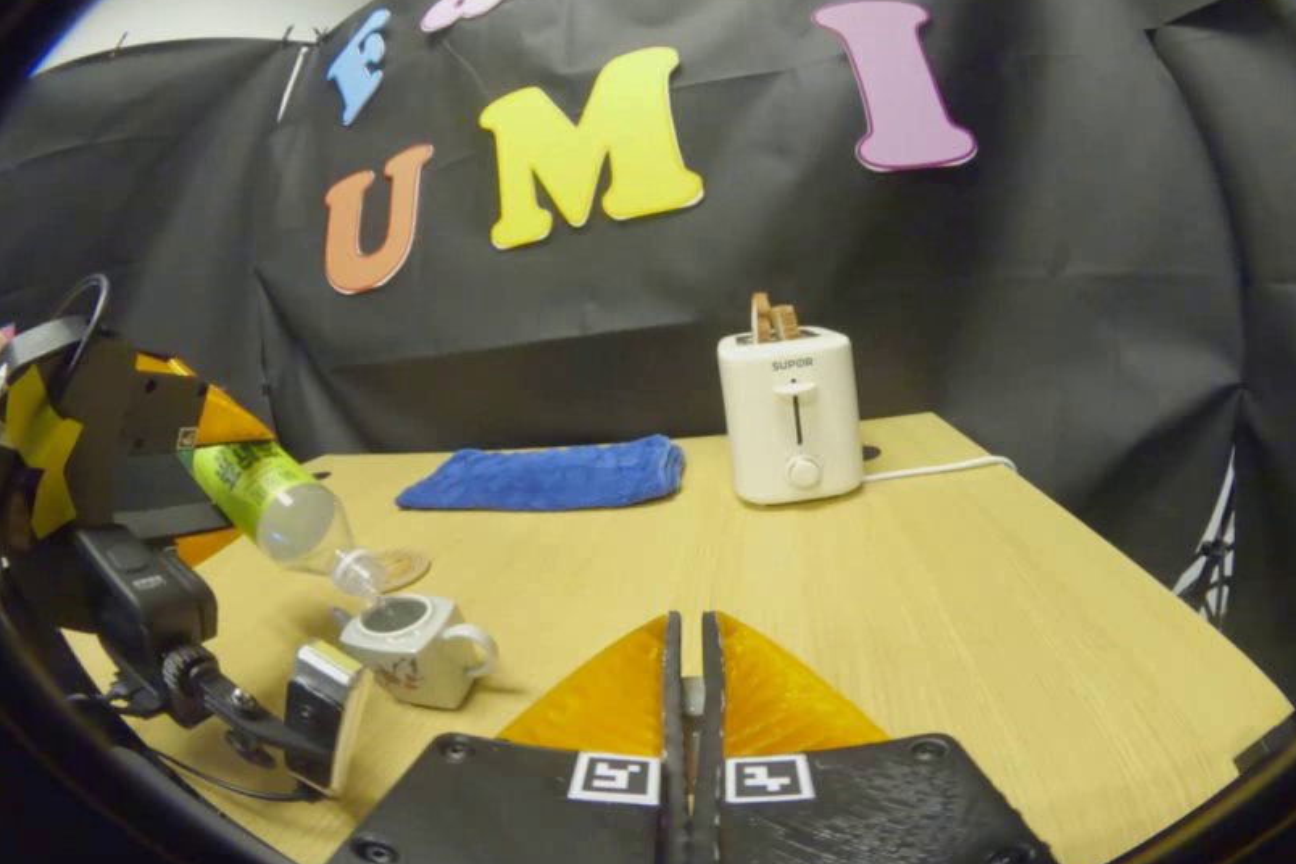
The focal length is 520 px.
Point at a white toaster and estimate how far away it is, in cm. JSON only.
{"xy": [792, 395], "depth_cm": 44.4}
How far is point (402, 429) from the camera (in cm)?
85.9
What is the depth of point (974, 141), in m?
0.509
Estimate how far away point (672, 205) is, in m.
0.673
